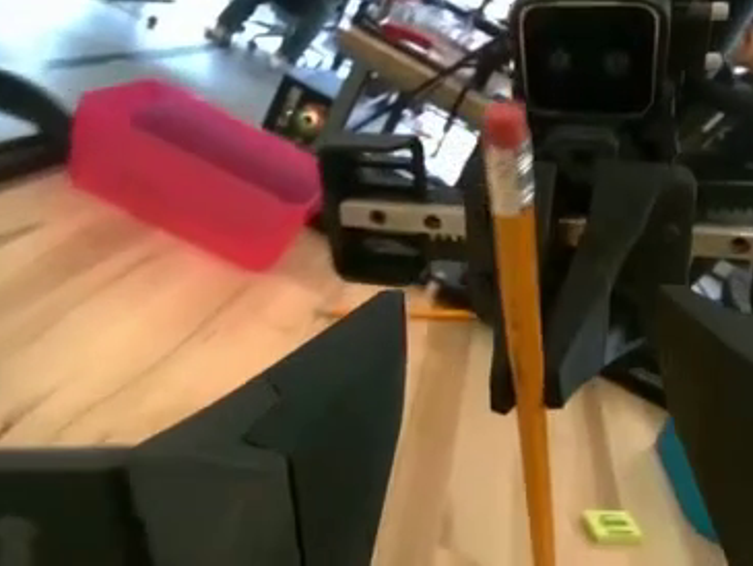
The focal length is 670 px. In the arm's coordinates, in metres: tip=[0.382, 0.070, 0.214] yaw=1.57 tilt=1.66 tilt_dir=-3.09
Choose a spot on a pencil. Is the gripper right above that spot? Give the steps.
Pencil: at (518, 331)
Spot straight below the gripper: below the image
Gap right in the image ~ 0.005 m
Gap up in the image ~ 0.021 m
Image right, in the arm's axes = (cos(yaw), sin(yaw)) = (cos(1.57), sin(1.57)) = (0.001, 1.000)
Image up, in the arm's axes = (-sin(yaw), cos(yaw)) = (-1.000, 0.001)
Move = gap right * image right + gap up * image up = 0.005 * (0.001, 1.000) + 0.021 * (-1.000, 0.001) = (-0.021, 0.005) m
Goal = tip + move = (0.382, 0.070) + (-0.021, 0.005) = (0.361, 0.075) m
Distance to move = sqrt((-0.021)**2 + 0.005**2) = 0.022 m
Lined up (within 0.02 m)? 0.022 >= 0.02, so no
